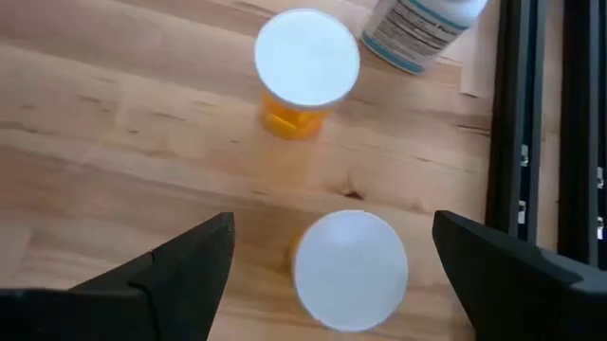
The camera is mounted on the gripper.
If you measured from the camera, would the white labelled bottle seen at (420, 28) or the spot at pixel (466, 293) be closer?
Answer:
The spot at pixel (466, 293)
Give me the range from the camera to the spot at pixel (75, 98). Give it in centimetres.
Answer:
Roughly 17.5 cm
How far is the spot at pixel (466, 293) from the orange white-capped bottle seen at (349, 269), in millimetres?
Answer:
Roughly 42 mm
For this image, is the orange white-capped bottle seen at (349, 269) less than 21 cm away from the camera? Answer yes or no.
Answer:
Yes
